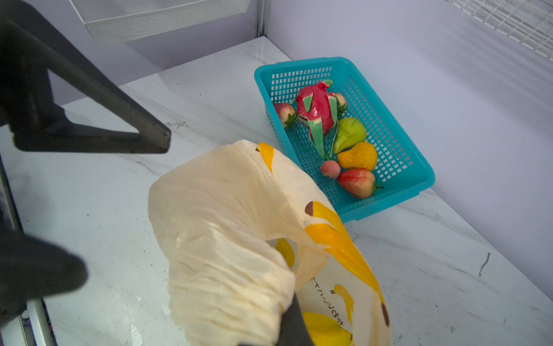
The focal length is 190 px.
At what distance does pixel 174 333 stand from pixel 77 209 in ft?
0.866

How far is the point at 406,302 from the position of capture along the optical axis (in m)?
0.358

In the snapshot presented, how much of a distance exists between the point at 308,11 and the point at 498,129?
19.70 inches

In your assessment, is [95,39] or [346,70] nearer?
[95,39]

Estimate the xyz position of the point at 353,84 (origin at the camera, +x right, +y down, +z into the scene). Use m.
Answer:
(0.203, -0.196, 0.488)

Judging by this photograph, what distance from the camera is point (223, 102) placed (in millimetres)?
509

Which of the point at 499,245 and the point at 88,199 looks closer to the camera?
the point at 88,199

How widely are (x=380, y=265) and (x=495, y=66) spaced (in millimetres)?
382

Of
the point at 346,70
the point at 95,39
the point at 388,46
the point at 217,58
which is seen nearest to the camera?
the point at 95,39

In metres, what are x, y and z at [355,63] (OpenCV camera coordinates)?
(0.214, -0.253, 0.503)

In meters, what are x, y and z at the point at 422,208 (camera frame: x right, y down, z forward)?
(0.351, 0.089, 0.454)

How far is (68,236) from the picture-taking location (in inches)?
12.81

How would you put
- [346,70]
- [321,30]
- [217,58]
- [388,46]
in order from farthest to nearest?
[217,58] → [321,30] → [346,70] → [388,46]

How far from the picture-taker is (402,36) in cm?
40.4

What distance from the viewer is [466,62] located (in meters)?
0.351

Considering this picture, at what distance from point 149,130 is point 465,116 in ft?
1.764

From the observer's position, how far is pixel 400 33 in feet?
1.327

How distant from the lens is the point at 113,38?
33.9 cm

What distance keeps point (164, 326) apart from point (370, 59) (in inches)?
25.37

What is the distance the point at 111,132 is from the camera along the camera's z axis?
108mm

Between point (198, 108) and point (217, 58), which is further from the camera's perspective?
point (217, 58)

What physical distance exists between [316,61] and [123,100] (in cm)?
47.0

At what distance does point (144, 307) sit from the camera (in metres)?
0.298
